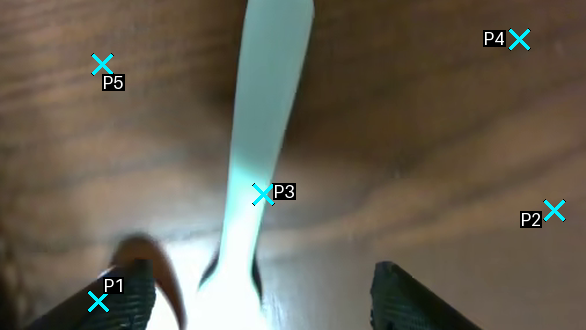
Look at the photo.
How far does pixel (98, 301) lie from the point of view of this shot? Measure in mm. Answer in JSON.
{"answer_mm": 73}

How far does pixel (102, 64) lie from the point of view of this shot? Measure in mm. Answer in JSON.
{"answer_mm": 127}

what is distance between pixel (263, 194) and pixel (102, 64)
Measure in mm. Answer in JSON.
{"answer_mm": 75}

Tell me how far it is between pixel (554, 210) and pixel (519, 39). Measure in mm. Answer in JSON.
{"answer_mm": 65}

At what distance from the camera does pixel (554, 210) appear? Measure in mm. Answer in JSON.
{"answer_mm": 148}

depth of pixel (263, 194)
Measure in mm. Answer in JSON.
{"answer_mm": 139}

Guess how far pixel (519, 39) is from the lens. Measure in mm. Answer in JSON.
{"answer_mm": 136}

